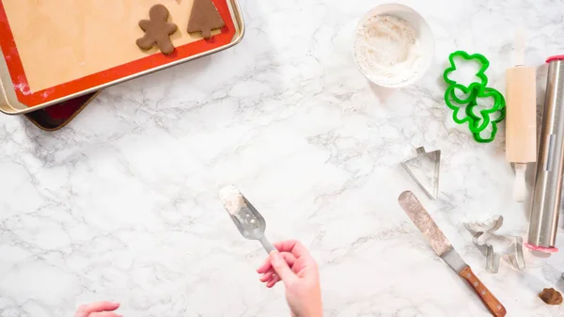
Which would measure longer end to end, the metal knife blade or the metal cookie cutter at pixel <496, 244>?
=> That would be the metal knife blade.
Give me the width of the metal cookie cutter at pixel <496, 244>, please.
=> About 0.08m across.
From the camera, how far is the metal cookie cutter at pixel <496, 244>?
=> Its depth is about 1.67m.
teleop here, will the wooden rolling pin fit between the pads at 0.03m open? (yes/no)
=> No.
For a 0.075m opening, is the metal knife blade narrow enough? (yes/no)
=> Yes.
